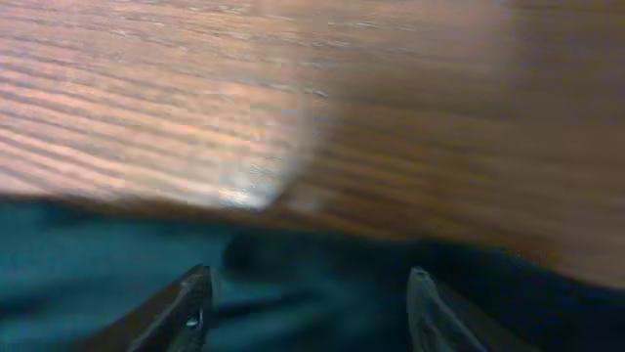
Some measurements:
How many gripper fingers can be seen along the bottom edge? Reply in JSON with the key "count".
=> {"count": 2}
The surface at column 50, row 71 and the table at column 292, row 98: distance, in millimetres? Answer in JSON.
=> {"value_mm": 108}
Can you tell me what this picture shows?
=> A blurry close-up of a gripper over dark teal fabric lying on a brown wood-grain surface with light reflecting off it.
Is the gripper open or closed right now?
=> It's open.
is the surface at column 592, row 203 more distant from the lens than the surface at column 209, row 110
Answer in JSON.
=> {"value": false}
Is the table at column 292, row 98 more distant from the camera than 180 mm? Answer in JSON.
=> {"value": false}
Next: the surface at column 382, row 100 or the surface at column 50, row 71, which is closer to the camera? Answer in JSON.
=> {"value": "surface at column 382, row 100"}
